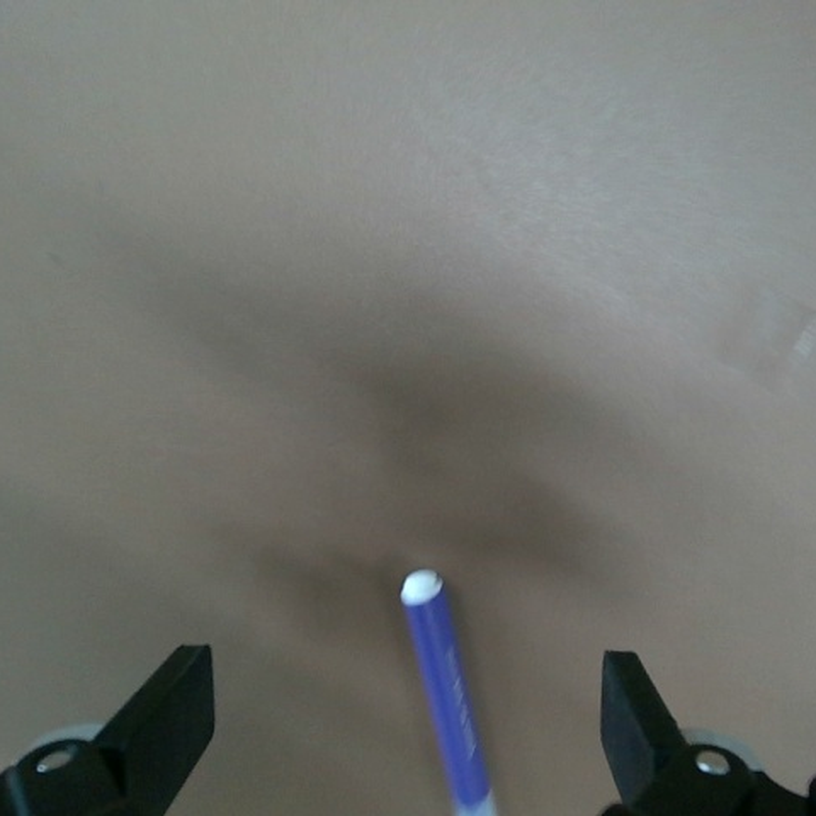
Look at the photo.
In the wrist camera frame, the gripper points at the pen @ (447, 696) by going down.
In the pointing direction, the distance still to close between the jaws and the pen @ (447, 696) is 3.4 inches.
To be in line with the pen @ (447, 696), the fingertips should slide 0.4 inches to the right.
